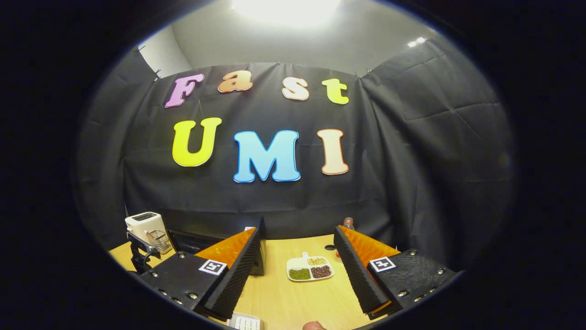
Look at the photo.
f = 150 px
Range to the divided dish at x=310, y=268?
Looks like 36.5 centimetres.
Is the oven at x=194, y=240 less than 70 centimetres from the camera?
yes
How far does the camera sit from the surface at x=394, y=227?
Roughly 64.4 centimetres.
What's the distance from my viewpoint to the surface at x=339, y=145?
77.7 centimetres or so.
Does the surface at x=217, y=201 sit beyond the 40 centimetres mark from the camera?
yes
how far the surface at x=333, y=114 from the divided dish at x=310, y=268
I'd say 87.8 centimetres.
